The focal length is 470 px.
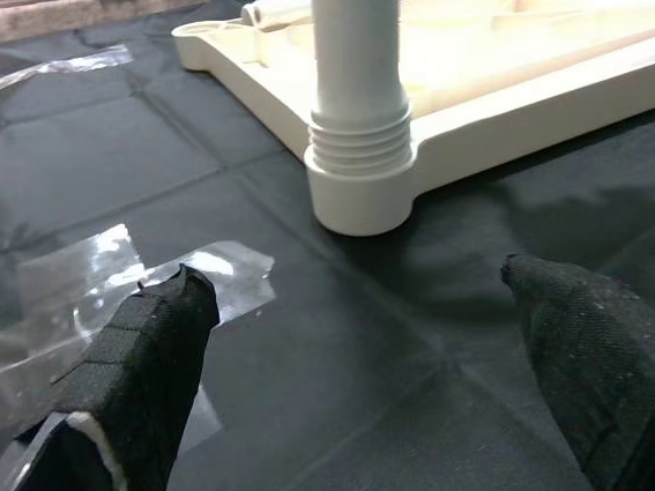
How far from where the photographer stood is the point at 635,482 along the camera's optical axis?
0.07 meters

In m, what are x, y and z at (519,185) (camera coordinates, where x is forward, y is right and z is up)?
(0.267, 0.110, 0.034)

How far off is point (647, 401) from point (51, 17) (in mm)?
1127

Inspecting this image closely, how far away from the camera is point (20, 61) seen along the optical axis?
564mm

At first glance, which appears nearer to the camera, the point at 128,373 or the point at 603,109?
the point at 128,373

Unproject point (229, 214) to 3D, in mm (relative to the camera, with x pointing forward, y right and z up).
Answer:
(275, -57, 18)

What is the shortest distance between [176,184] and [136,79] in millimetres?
234

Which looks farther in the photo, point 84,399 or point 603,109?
point 603,109

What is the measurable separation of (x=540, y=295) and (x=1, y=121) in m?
0.48

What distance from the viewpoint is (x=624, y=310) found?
7.0 centimetres

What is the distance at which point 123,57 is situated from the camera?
21.26 inches

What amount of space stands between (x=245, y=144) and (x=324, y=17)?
16.5 cm

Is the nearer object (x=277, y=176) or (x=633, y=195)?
(x=633, y=195)

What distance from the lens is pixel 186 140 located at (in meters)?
0.36

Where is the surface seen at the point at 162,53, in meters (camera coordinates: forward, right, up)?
(0.539, -0.190, 0.221)

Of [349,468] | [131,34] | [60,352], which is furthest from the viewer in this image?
[131,34]

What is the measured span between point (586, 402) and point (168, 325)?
6.9 cm

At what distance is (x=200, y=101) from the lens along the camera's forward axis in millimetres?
415

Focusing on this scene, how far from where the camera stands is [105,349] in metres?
0.07

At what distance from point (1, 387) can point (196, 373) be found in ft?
0.50

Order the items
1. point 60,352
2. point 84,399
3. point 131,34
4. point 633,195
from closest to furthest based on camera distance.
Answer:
1. point 84,399
2. point 60,352
3. point 633,195
4. point 131,34

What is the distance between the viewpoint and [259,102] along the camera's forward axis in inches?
13.95

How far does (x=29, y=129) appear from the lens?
15.77 inches
